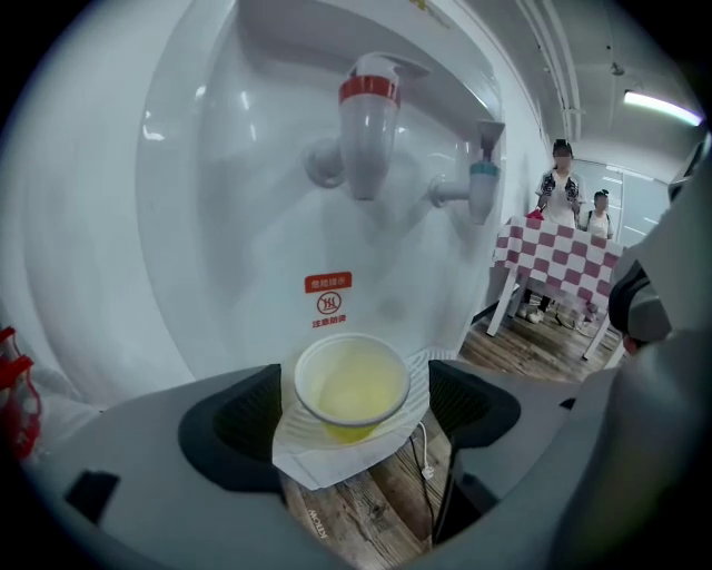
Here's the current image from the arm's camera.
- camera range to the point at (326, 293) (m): 0.10
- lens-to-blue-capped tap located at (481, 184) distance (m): 0.09
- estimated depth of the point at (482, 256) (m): 0.17
